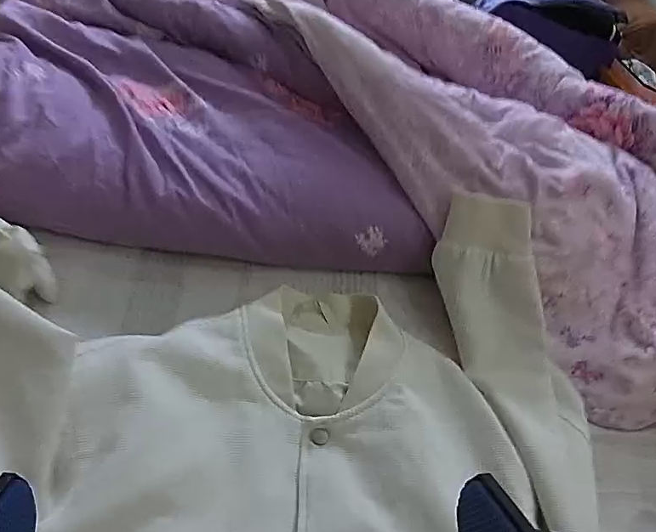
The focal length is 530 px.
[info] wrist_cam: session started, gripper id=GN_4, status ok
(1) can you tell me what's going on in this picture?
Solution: a cream button-up jacket is laid out on a pale sheet next to a rumpled purple and pink floral duvet, with two dark gripper tips at the bottom edge.
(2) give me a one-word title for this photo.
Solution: jacket
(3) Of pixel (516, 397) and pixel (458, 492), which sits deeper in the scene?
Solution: Pixel (516, 397)
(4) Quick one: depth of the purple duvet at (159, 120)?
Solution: 59.7 cm
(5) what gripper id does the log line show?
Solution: the log line shows gripper id GN_4.
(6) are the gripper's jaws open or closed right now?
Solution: the gripper is open, with its two dark tips far apart.
